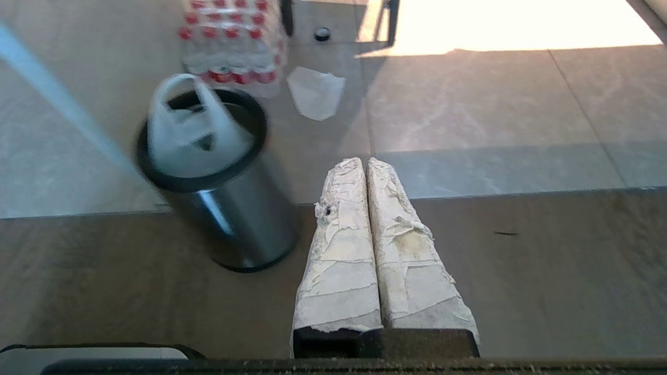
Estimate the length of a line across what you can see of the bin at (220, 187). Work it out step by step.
Real size ≈ 17.7 cm
Edges: (172, 208), (276, 164)
Apparent size = √((276 - 172)² + (208 - 164)²) = 113 px
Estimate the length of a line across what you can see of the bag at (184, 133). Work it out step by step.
Real size ≈ 13.9 cm
Edges: (152, 161), (221, 102)
Apparent size = √((221 - 152)² + (161 - 102)²) = 91 px
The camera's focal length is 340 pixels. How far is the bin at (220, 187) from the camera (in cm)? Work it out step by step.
Depth = focal length × real size / apparent size = 340 × 17.7 / 113 = 53.3 cm
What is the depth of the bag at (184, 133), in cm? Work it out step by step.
Depth = focal length × real size / apparent size = 340 × 13.9 / 91 = 51.9 cm
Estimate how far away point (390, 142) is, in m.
0.925
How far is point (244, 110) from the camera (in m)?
0.565
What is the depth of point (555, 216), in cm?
81.3
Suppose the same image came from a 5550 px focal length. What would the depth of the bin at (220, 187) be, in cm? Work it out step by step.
Depth = focal length × real size / apparent size = 5550 × 17.7 / 113 = 869.3 cm
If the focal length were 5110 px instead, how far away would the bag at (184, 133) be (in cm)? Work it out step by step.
Depth = focal length × real size / apparent size = 5110 × 13.9 / 91 = 780.5 cm
